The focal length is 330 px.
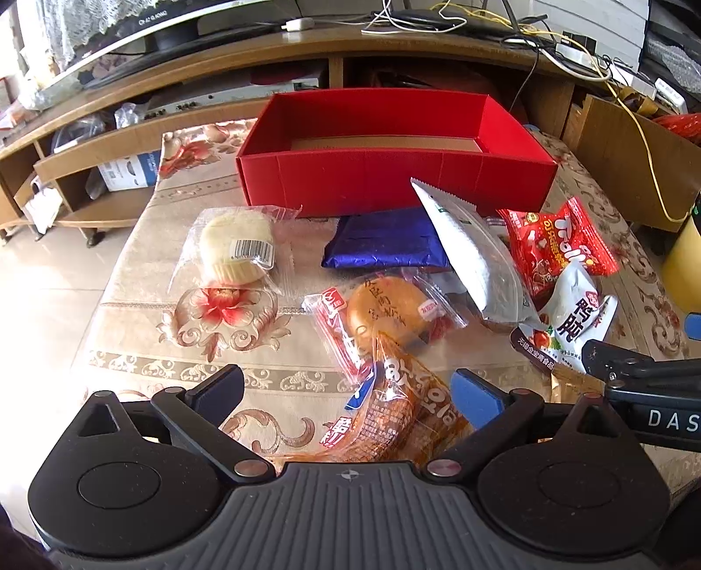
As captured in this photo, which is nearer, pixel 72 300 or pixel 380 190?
pixel 380 190

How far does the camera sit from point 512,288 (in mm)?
189

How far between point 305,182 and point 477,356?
190 millimetres

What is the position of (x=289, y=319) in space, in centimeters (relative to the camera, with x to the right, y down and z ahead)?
(-4.2, 1.7, 22.7)

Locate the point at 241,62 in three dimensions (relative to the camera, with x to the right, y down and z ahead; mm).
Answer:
(-143, -307, 335)

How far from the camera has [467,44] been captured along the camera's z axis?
0.340 m

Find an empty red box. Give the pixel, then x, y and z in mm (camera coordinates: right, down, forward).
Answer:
(394, 183), at (37, -94, 262)

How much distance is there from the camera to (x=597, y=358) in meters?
0.130

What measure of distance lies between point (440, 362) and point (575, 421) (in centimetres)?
13.9

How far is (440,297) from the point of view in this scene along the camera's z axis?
21.5 cm

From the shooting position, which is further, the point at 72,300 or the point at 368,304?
the point at 72,300

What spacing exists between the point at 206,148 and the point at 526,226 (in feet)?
1.361

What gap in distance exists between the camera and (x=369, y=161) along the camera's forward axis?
24.4 cm

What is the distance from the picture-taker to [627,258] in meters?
0.257

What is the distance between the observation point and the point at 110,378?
0.195 m

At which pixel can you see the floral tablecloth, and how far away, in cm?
(153, 329), 22.1 cm

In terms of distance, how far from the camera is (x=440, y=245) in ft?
0.739

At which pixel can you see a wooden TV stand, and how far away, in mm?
(306, 47), 332 mm

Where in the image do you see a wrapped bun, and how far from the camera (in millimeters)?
(385, 307), 205 millimeters

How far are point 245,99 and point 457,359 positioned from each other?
434 mm

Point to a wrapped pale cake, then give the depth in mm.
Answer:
(236, 244), 213 mm

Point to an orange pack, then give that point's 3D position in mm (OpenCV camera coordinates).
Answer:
(394, 407), at (22, 55, 155)

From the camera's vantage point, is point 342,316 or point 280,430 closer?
point 280,430
